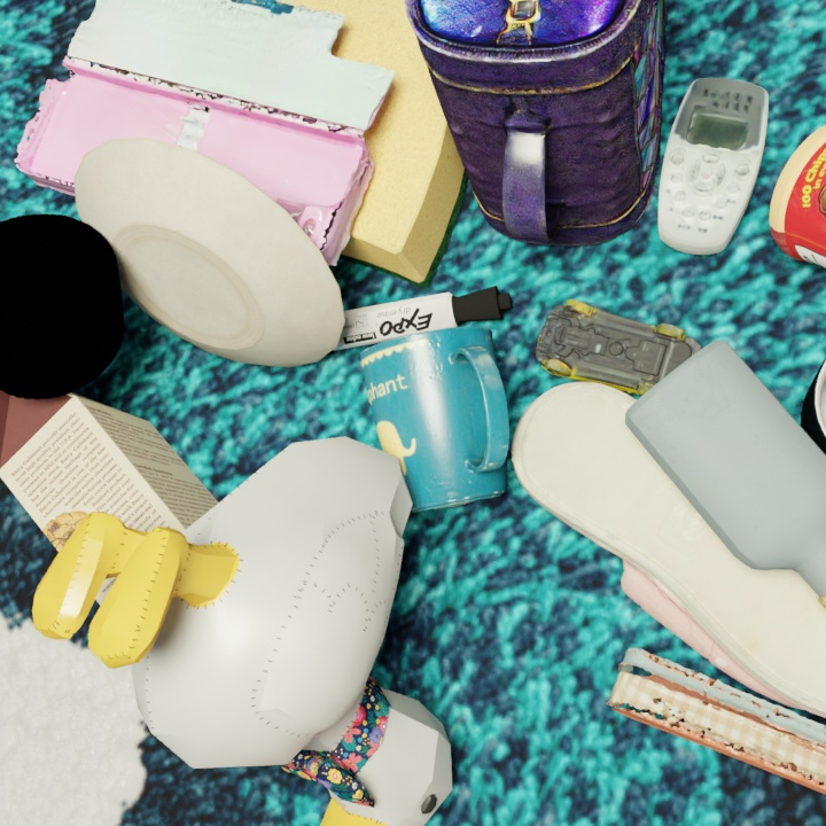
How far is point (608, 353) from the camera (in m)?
0.65
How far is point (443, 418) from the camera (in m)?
0.60
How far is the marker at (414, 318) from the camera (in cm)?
70.0
